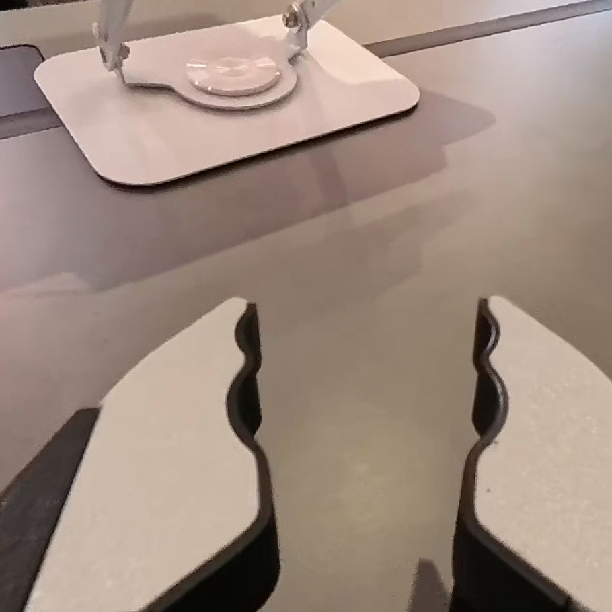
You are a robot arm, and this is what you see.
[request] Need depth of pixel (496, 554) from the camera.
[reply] 0.063 m
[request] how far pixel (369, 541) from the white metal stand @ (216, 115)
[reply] 0.285 m
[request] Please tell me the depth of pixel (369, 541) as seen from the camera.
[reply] 0.183 m
